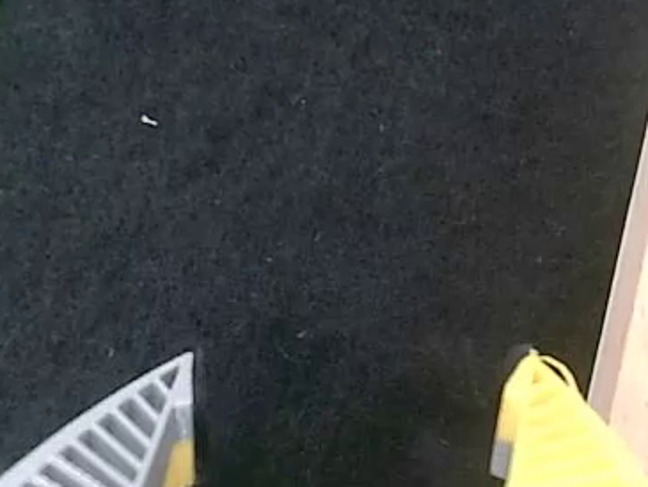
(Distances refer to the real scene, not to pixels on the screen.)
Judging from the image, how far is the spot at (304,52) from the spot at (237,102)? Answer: approx. 16 millimetres
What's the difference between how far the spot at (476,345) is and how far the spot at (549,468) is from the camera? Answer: approx. 49 millimetres
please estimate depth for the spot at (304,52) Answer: approx. 156 millimetres
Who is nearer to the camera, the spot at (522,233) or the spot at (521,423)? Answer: the spot at (521,423)
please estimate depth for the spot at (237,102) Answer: approx. 152 millimetres
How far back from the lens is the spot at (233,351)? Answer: approx. 146 millimetres
